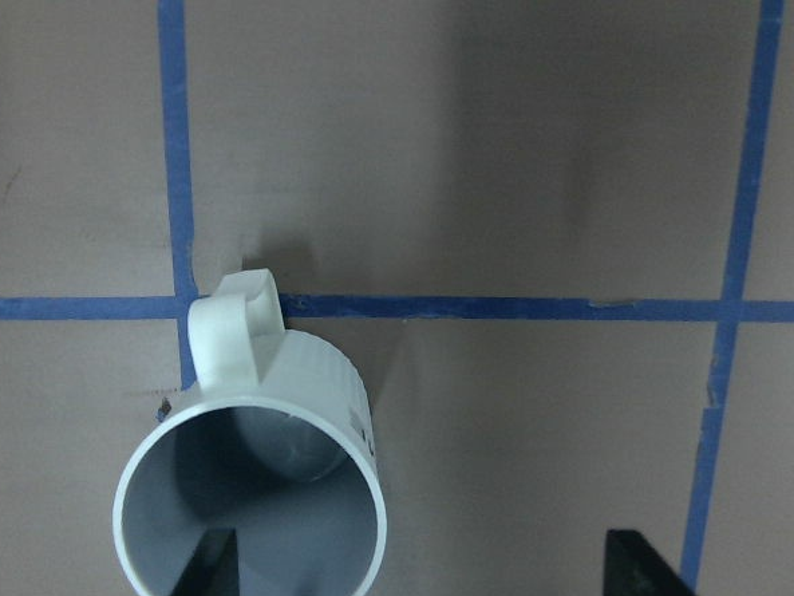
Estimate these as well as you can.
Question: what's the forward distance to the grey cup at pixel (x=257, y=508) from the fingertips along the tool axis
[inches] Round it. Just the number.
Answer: 4

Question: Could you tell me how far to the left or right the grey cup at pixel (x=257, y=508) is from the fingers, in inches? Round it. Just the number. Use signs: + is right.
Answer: -2

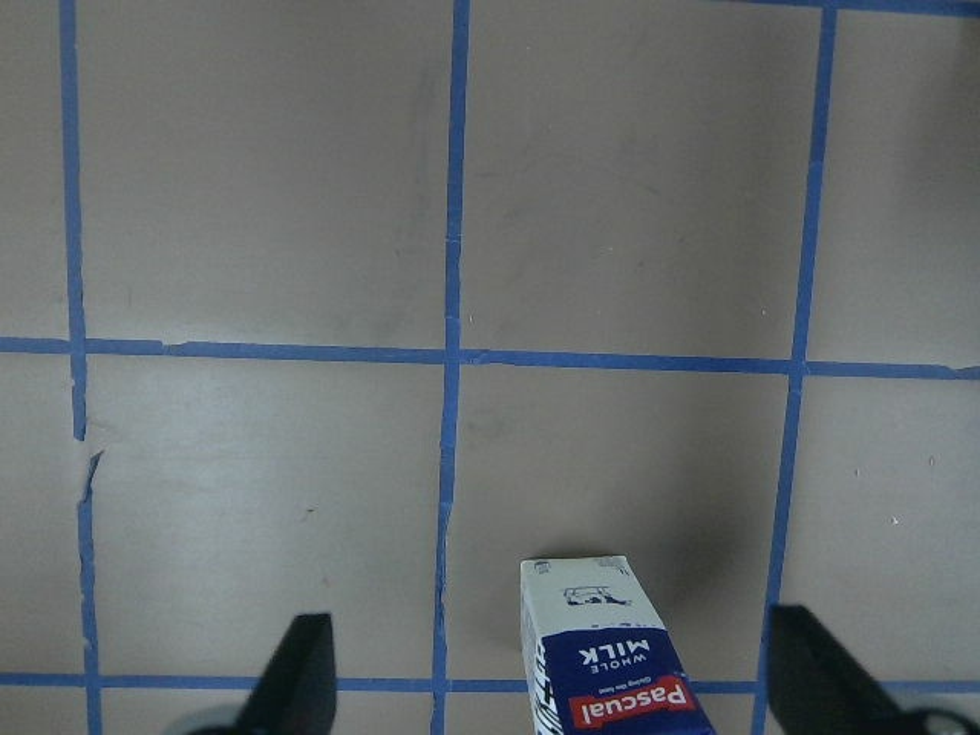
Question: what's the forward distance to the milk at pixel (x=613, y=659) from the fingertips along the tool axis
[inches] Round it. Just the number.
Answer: 8

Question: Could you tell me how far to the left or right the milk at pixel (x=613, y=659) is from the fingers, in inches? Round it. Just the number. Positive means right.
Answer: 2

